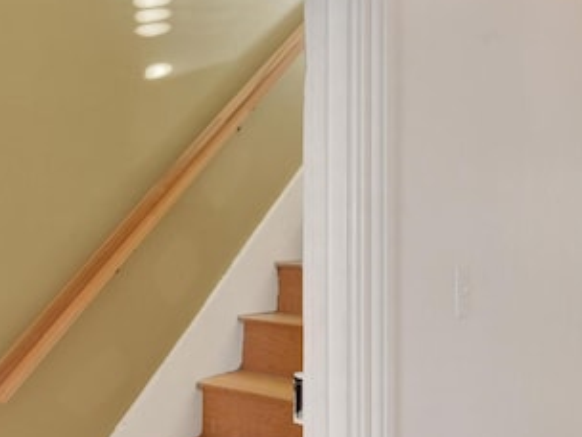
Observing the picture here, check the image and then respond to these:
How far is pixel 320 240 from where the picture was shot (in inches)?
49.9

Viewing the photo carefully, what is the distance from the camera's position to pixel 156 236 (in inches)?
93.8

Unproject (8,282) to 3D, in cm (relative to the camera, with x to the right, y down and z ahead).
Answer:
(-75, 18, 199)

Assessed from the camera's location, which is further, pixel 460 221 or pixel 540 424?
pixel 540 424

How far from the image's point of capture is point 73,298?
2015mm

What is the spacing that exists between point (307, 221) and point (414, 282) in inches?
10.6

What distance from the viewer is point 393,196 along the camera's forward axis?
131 cm

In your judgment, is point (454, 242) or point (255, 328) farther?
point (255, 328)

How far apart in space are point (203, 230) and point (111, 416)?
2.33ft

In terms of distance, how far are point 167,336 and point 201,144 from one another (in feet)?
2.16

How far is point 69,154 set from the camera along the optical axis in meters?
2.16

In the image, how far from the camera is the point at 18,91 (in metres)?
2.03

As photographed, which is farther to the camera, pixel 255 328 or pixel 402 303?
pixel 255 328

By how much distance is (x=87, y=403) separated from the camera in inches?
84.6

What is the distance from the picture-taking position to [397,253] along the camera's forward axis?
1320 millimetres

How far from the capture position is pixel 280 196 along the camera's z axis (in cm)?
288

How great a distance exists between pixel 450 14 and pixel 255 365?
1507 millimetres

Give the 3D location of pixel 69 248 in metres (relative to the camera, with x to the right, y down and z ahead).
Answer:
(-0.64, 0.09, 2.14)

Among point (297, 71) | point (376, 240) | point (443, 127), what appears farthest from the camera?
point (297, 71)

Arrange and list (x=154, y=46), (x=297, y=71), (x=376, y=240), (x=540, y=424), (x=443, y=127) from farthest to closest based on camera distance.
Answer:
(x=297, y=71) > (x=154, y=46) > (x=540, y=424) > (x=443, y=127) > (x=376, y=240)

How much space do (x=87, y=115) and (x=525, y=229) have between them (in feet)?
4.42

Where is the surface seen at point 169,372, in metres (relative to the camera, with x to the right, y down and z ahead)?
(-0.40, 0.52, 2.38)

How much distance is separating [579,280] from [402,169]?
55.7 inches
